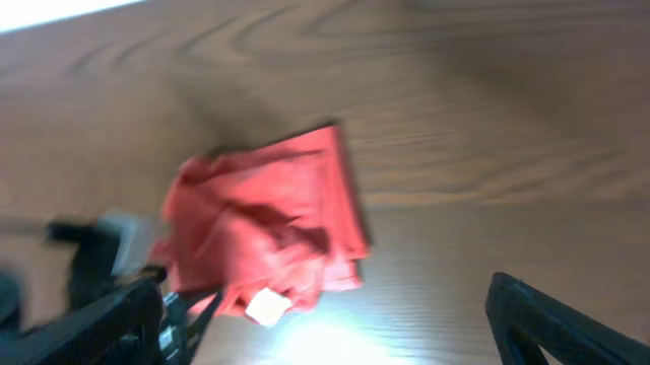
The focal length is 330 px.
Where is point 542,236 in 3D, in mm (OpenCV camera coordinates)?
(237, 60, 351)

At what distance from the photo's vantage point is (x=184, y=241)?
0.382 m

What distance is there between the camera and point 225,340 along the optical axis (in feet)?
1.373

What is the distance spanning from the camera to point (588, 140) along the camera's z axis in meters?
0.352

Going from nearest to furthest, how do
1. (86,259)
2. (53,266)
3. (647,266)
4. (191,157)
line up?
1. (86,259)
2. (647,266)
3. (191,157)
4. (53,266)

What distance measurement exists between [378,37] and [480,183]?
8.71 inches

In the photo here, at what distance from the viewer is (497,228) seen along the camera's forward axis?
362 millimetres

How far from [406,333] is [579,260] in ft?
0.646

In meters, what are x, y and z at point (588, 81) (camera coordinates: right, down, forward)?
(0.293, -0.109, 0.359)

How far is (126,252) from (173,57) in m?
0.340

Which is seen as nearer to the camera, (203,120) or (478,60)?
(478,60)

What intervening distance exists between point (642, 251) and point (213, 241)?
17.55 inches

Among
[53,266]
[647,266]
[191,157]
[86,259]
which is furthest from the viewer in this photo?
[53,266]

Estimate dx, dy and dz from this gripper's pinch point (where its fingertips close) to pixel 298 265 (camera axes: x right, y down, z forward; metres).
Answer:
(-0.027, 0.060, 0.277)

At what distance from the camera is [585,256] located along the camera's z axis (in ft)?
1.115

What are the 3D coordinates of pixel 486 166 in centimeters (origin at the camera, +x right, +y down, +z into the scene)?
(18.7, -1.6, 37.2)

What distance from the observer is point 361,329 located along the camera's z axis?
38.3 centimetres

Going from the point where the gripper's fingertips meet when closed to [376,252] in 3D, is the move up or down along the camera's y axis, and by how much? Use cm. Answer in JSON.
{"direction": "down", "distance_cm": 5.1}

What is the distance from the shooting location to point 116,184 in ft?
1.596

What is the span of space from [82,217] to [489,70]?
59.7 centimetres

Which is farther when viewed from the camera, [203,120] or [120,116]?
[120,116]

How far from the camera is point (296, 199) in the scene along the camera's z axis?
370 millimetres

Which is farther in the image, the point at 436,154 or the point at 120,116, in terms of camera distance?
the point at 120,116

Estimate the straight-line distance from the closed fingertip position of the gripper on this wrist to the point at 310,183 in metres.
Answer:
0.277

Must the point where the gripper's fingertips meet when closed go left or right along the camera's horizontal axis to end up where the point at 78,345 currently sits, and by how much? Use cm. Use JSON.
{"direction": "left", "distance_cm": 4.8}

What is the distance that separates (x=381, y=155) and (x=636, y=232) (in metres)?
0.270

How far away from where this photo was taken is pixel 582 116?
14.01 inches
